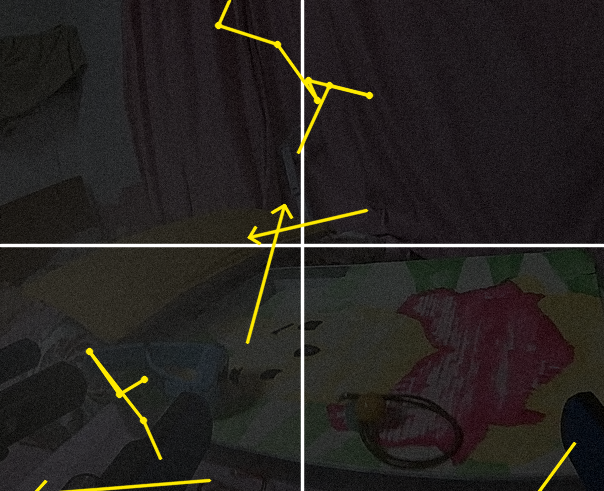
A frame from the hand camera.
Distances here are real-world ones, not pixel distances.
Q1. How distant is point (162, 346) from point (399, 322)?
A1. 19.8 centimeters

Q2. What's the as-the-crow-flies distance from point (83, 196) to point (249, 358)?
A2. 254.0 centimeters

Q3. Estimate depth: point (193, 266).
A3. 69.1 centimeters

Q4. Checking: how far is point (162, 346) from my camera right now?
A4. 29.8 centimeters

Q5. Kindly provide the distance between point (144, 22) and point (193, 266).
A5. 156.3 centimeters

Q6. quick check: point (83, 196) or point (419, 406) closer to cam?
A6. point (419, 406)

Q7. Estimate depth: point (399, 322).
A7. 34.9 centimeters

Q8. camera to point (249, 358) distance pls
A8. 34.8 centimeters

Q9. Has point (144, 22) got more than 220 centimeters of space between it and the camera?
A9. no

